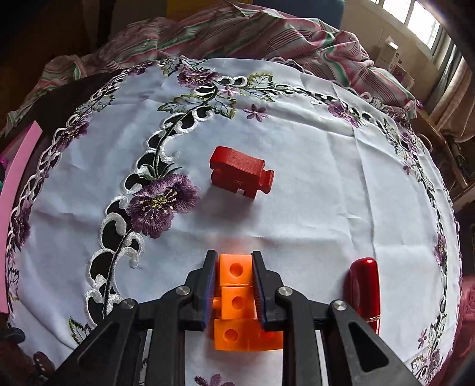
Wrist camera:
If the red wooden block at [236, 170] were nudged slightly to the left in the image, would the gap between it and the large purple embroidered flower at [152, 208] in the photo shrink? Yes
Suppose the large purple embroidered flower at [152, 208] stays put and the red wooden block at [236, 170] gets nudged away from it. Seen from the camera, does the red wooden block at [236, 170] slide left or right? Right
